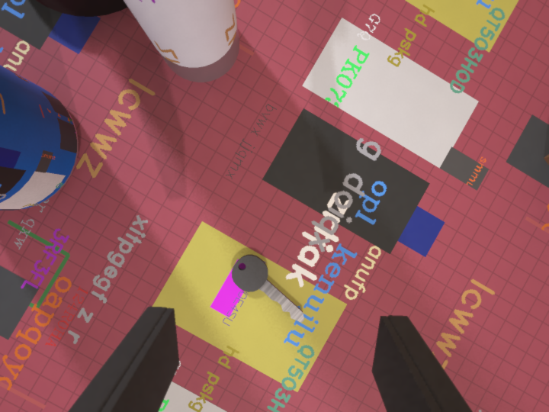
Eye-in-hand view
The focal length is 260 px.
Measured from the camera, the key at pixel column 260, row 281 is 139 mm away.
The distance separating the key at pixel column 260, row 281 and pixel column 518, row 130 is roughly 168 mm.
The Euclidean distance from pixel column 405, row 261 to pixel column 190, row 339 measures 124 mm.
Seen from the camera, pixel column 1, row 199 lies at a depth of 111 mm.
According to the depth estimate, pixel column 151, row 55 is 140 mm from the camera.
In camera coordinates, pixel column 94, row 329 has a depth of 138 mm.
